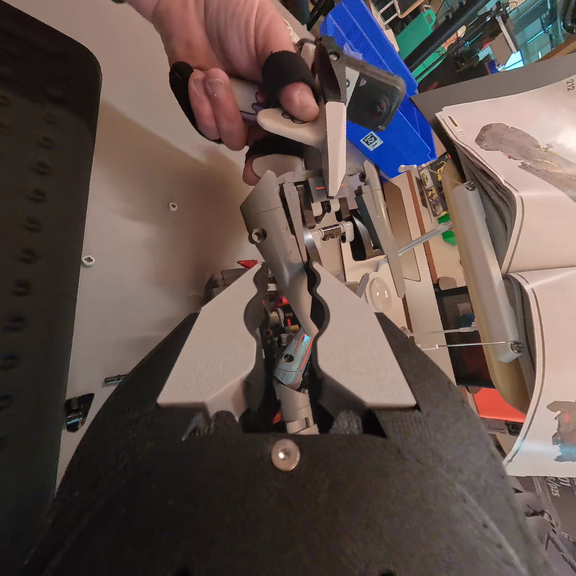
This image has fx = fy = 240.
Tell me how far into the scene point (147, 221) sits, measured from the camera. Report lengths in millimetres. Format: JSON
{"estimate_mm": 223}

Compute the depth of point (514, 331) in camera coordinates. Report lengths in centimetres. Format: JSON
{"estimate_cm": 24.8}

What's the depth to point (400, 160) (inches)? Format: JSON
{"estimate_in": 21.5}

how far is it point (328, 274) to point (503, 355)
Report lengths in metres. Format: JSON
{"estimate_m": 0.262}

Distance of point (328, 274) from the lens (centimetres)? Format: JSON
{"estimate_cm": 11.8}

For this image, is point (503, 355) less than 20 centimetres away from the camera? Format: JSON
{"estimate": false}

